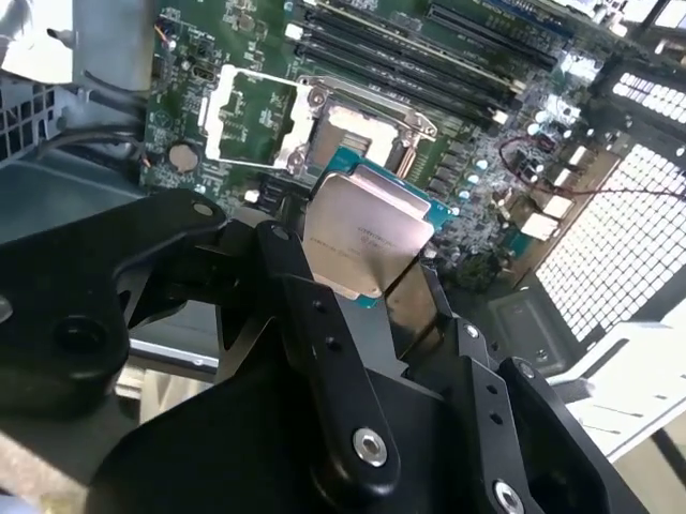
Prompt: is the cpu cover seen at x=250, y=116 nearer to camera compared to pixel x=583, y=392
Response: No.

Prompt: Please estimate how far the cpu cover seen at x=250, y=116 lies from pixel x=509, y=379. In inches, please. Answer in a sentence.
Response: Pixel x=509, y=379 lies at a distance from the cpu cover seen at x=250, y=116 of about 9.8in.

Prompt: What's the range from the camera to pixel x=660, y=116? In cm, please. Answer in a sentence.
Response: From the lens, pixel x=660, y=116 is about 24.0cm away.

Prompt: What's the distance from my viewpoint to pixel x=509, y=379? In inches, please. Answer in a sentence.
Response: From the viewpoint of this photo, pixel x=509, y=379 is 4.4in away.

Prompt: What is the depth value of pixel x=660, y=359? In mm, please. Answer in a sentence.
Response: Pixel x=660, y=359 has a depth from the camera of 242mm.

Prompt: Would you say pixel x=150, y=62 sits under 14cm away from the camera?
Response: No.

